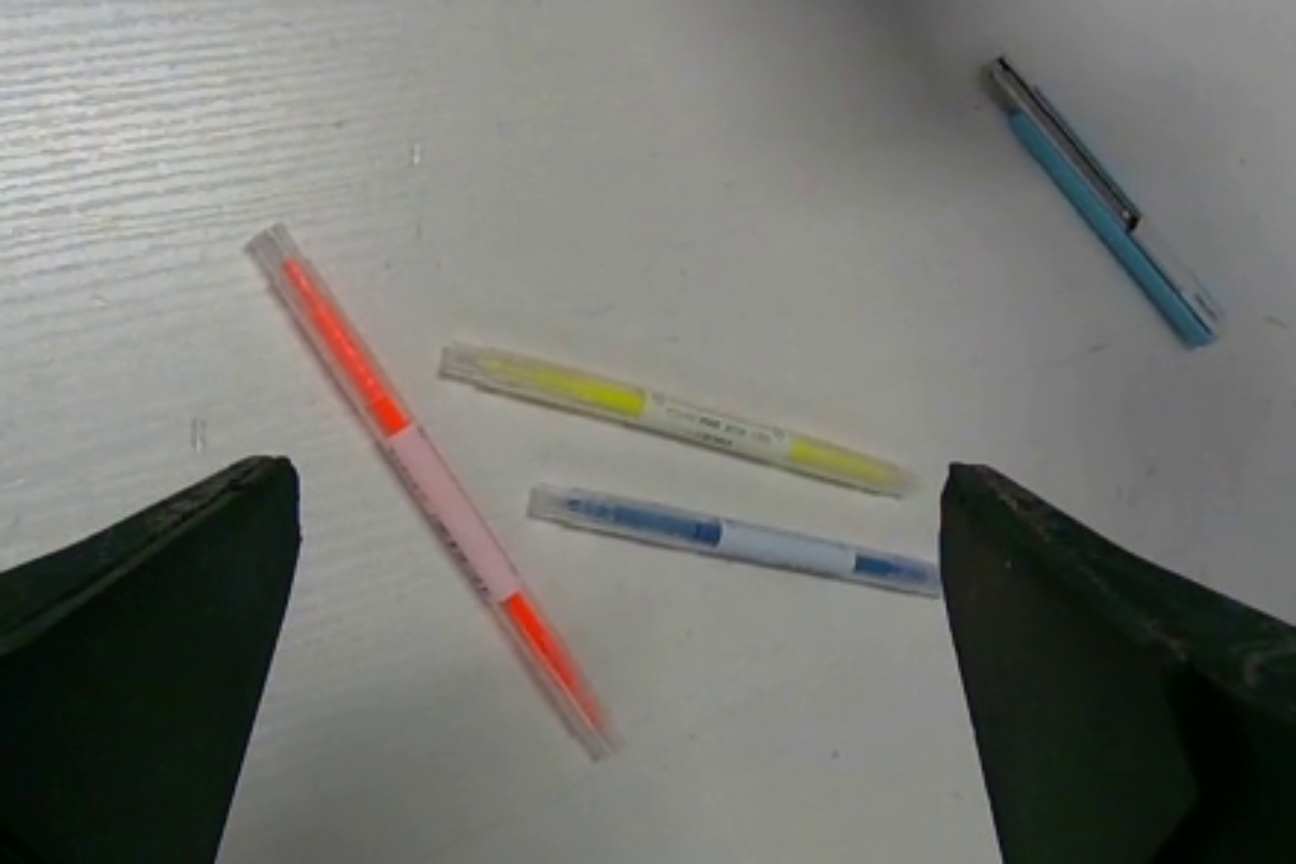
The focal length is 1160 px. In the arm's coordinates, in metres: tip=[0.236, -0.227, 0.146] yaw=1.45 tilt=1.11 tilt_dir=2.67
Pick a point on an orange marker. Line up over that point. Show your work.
Orange marker: at (404, 442)
Where the gripper would land: (302, 491)
Gap right in the image ≈ 0.021 m
Gap up in the image ≈ 0.012 m
Image right, in the arm's axes = (cos(yaw), sin(yaw)) = (cos(1.45), sin(1.45)) = (0.121, 0.993)
Image up, in the arm's axes = (-sin(yaw), cos(yaw)) = (-0.993, 0.121)
Move = gap right × image right + gap up × image up = 0.021 × (0.121, 0.993) + 0.012 × (-0.993, 0.121) = (-0.009, 0.022) m
Goal = tip + move = (0.236, -0.227) + (-0.009, 0.022) = (0.227, -0.205) m
Length of the move = √((-0.009)² + 0.022²) = 0.024 m
Lined up to begin with (within 0.02 m)? 0.024 ≥ 0.02, so no
